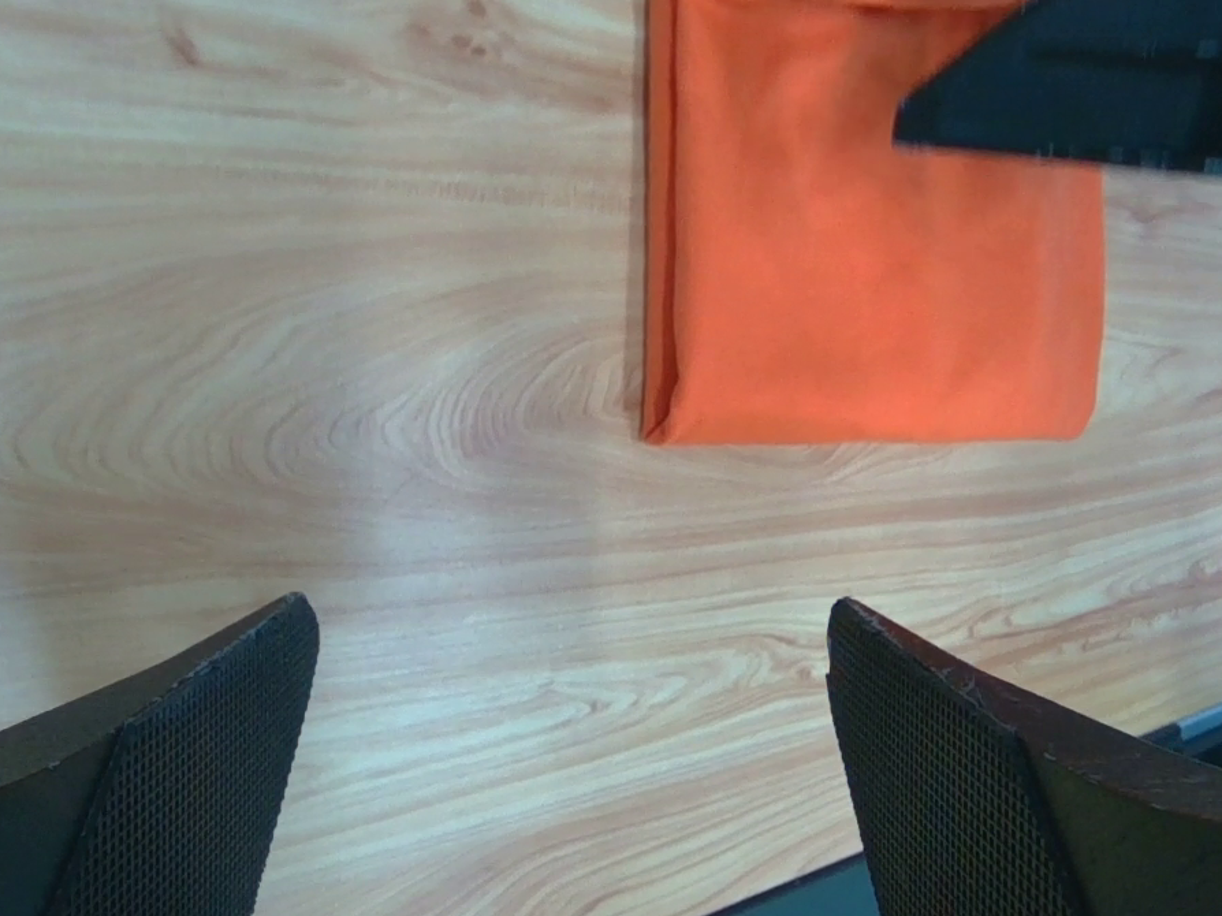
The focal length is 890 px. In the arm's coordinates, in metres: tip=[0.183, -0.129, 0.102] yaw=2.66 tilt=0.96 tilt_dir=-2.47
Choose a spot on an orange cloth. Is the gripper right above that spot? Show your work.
Orange cloth: at (874, 271)
Where the gripper would land: (386, 562)
Offset right in the image ≈ 0.162 m
Offset up in the image ≈ 0.092 m
Image right, in the arm's axes = (cos(yaw), sin(yaw)) = (cos(2.66), sin(2.66)) = (-0.886, 0.463)
Image up, in the arm's axes = (-sin(yaw), cos(yaw)) = (-0.463, -0.886)
Move = offset right * image right + offset up * image up = 0.162 * (-0.886, 0.463) + 0.092 * (-0.463, -0.886) = (-0.186, -0.007) m
Target = tip + move = (0.183, -0.129) + (-0.186, -0.007) = (-0.003, -0.136) m
Distance to move = sqrt((-0.186)^2 + (-0.007)^2) = 0.186 m
Lined up (within 0.02 m)? 0.186 >= 0.02, so no
